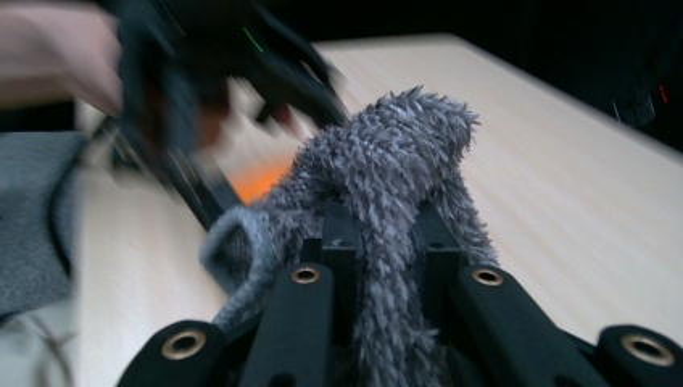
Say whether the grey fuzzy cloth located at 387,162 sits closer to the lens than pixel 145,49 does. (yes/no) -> yes
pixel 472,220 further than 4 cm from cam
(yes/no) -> yes
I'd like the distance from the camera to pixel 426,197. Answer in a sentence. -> In camera coordinates, pixel 426,197 has a depth of 8.9 cm.
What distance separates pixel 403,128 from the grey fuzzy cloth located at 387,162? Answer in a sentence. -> In the real scene, pixel 403,128 and the grey fuzzy cloth located at 387,162 are separated by 1.1 cm, point to point.
